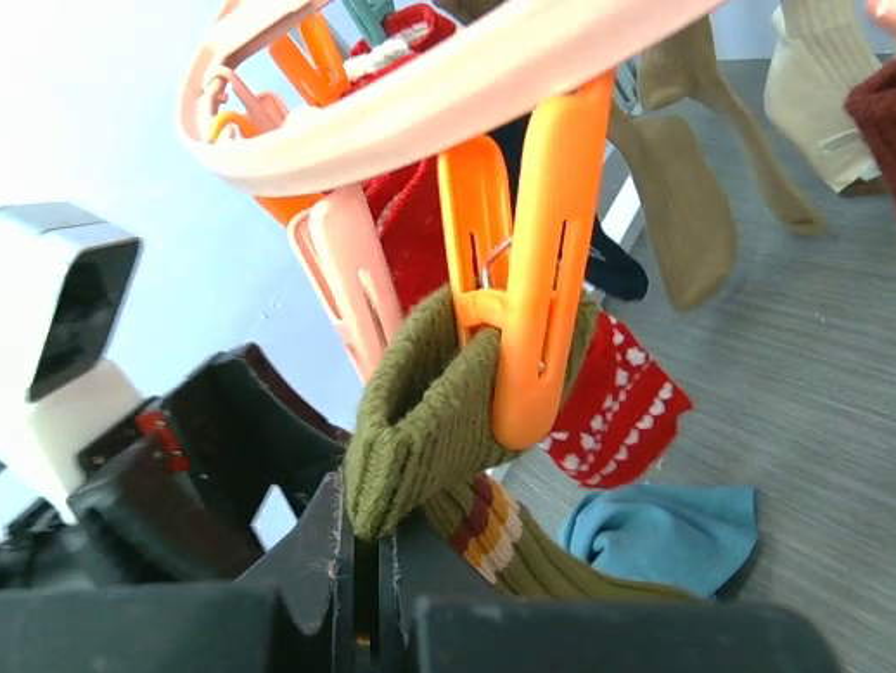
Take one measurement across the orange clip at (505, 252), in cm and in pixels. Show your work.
Real size ≈ 2.8 cm
Edge pixels: (447, 245), (585, 263)
Size in pixels = √((585 - 447)² + (263 - 245)²) = 139 px
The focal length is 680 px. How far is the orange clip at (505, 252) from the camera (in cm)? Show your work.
Depth = focal length × real size / size in pixels = 680 × 2.8 / 139 = 13.7 cm
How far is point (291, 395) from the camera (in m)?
0.241
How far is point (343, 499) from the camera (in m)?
0.124
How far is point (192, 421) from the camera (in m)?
0.210
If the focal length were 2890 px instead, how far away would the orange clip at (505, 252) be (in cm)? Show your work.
Depth = focal length × real size / size in pixels = 2890 × 2.8 / 139 = 58.2 cm
